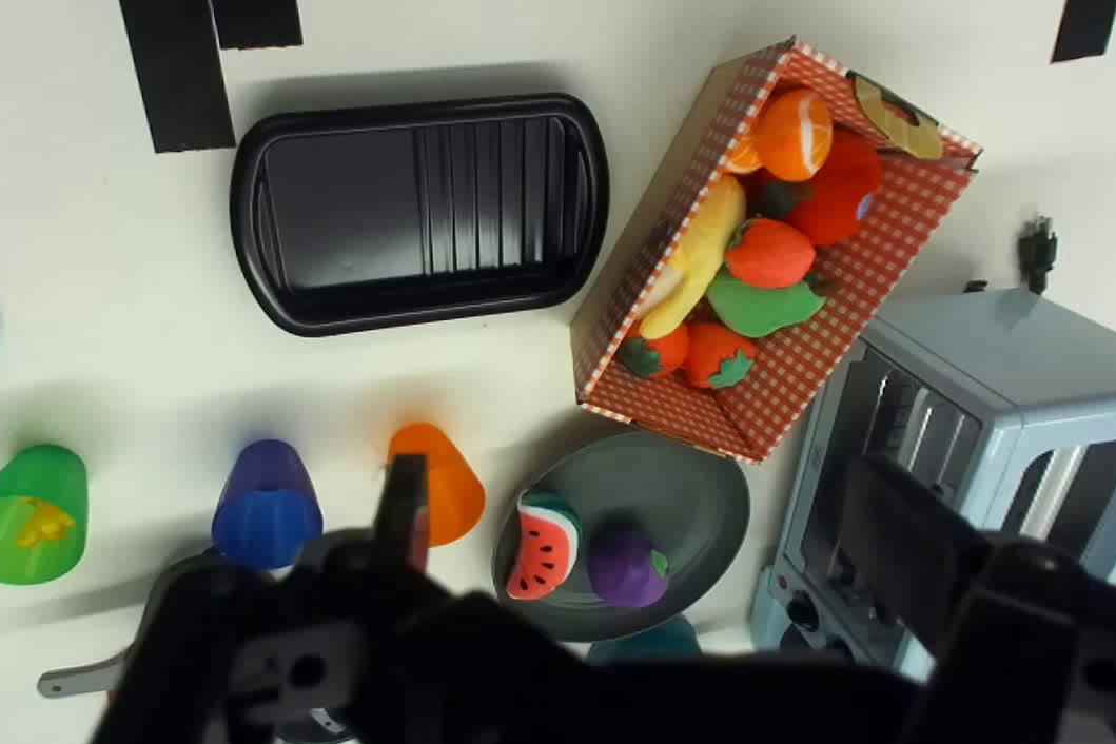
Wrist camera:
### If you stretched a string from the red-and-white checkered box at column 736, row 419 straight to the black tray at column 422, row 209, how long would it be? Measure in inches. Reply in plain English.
Close to 12.0 in.

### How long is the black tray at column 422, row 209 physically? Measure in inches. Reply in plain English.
I'd guess 10.0 in.

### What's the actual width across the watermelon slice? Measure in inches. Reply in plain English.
Approximately 2.0 in.

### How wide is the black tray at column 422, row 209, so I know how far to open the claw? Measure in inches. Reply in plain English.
roughly 5.9 in

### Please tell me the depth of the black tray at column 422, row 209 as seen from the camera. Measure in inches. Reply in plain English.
Maybe 21.6 in.

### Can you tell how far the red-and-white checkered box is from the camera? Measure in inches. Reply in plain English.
About 24.9 in.

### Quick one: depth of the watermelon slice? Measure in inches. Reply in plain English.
The watermelon slice sits about 25.4 in away.

